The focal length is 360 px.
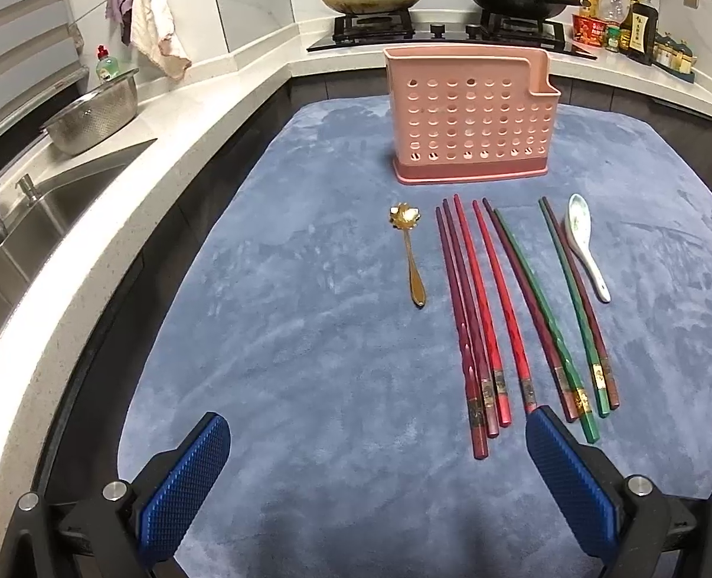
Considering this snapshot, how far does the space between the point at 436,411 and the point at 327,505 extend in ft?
0.31

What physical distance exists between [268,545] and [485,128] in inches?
16.11

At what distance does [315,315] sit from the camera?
0.29 m

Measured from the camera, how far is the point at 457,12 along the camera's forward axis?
3.227 ft

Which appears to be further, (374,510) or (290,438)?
(290,438)

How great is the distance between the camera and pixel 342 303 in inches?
11.60

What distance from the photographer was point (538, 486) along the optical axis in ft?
0.58

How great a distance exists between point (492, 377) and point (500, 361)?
14 mm

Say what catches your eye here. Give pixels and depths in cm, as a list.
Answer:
- pink holder (471, 117): 32.9 cm

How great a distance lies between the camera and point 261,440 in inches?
8.91

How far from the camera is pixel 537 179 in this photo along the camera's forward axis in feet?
1.25

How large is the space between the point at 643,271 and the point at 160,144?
2.101ft

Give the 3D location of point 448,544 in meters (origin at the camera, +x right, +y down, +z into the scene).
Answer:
(0.051, 0.147, 0.166)

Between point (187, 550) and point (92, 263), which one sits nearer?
point (187, 550)

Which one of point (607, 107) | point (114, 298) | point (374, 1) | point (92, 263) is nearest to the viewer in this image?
point (92, 263)

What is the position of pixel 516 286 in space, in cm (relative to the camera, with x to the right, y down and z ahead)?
(13.3, -0.3, 28.0)

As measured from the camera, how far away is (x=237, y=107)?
53.6 centimetres

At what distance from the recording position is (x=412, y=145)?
0.36m
